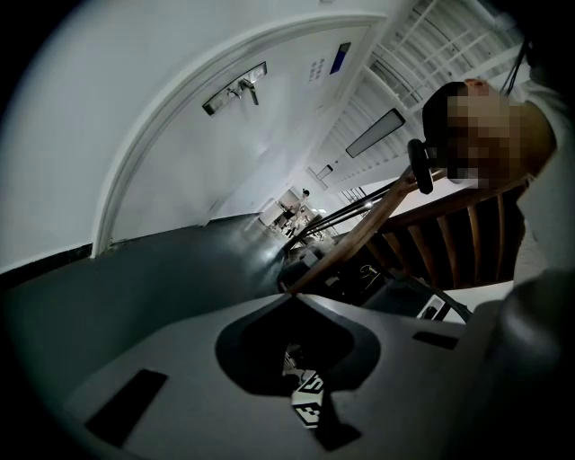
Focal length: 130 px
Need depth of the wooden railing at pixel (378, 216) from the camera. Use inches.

51.0

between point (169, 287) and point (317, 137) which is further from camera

point (317, 137)

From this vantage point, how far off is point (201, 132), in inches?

19.2

